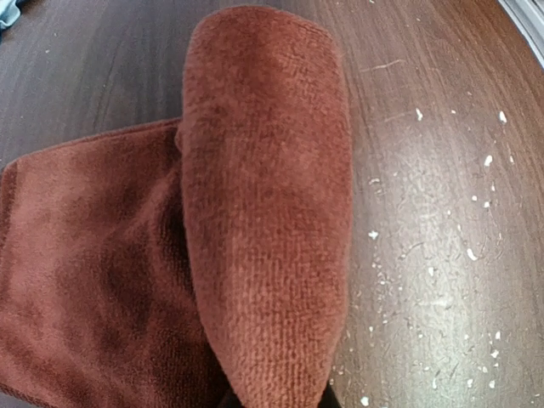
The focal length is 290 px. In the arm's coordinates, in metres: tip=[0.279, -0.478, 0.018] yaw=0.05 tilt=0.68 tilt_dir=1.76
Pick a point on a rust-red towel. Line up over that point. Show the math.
Rust-red towel: pixel (112, 325)
Spot straight below the gripper: (282, 360)
Gap right in the image ≈ -0.070 m
Gap up in the image ≈ 0.007 m
Image right, in the arm's axes = (cos(yaw), sin(yaw)) = (cos(0.05), sin(0.05)) = (0.999, 0.050)
Image up, in the arm's axes = (-sin(yaw), cos(yaw)) = (-0.050, 0.999)
Move = gap right × image right + gap up × image up = -0.070 × (0.999, 0.050) + 0.007 × (-0.050, 0.999) = (-0.070, 0.003) m
New position = tip + move = (0.279, -0.478) + (-0.070, 0.003) = (0.209, -0.475) m
Length of the move = √((-0.070)² + 0.003²) = 0.070 m
Lined up before the move (within 0.02 m)? 0.070 ≥ 0.02, so no
